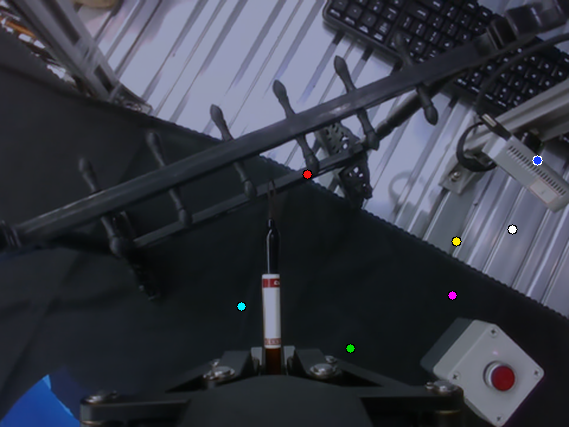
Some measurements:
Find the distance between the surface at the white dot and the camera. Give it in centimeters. 64.8 cm
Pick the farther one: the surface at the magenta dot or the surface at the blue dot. the surface at the magenta dot
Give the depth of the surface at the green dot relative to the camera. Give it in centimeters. 61.1 cm
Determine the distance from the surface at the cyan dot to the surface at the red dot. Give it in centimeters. 18.9 cm
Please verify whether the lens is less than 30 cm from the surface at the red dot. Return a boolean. false
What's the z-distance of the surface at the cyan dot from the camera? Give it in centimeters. 60.3 cm
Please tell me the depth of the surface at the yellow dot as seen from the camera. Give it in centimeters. 64.0 cm
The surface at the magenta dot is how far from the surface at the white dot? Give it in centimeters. 11.1 cm
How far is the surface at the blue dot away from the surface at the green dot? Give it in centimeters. 28.8 cm
